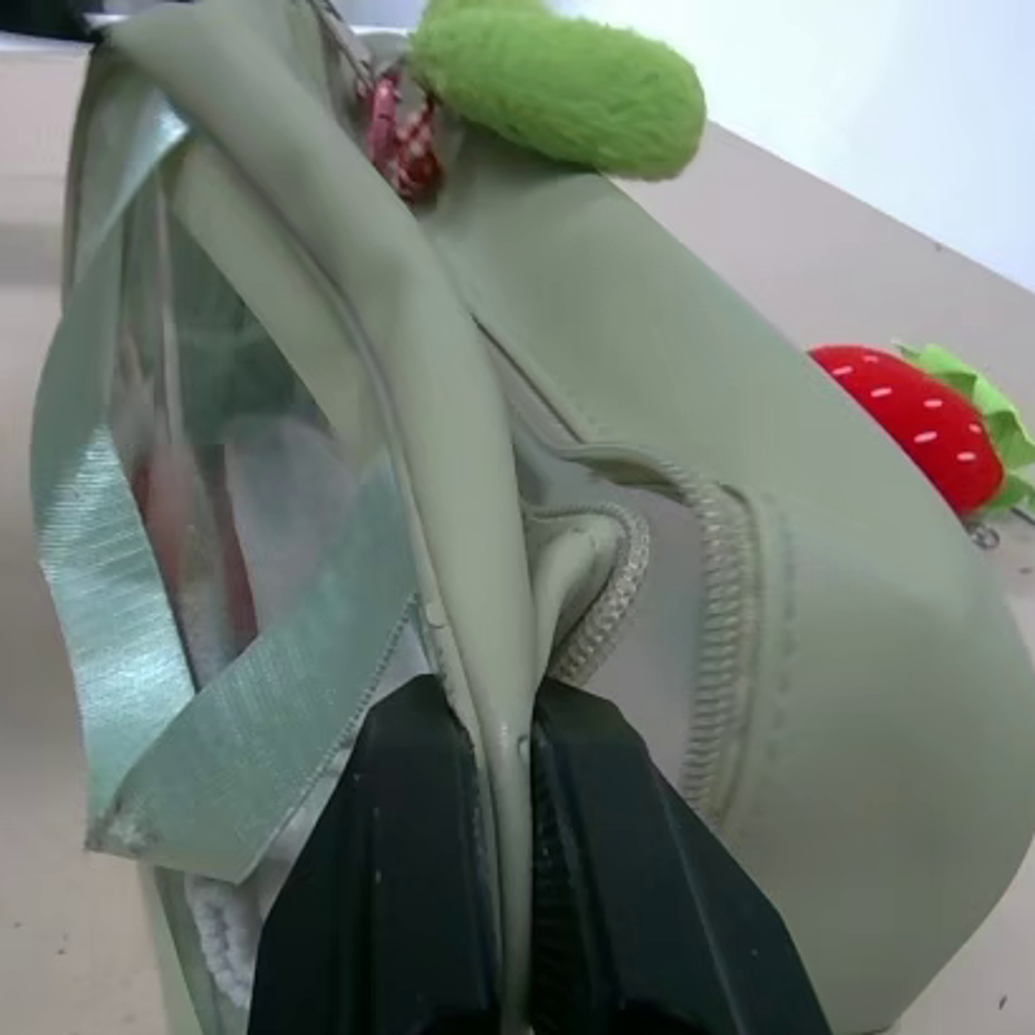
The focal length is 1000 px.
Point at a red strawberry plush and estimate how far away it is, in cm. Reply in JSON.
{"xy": [932, 422], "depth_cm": 36.4}
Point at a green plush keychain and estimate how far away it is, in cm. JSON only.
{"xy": [589, 94], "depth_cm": 15.6}
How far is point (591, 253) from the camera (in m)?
0.146
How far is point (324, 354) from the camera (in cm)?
12.7
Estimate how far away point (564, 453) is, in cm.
11.4
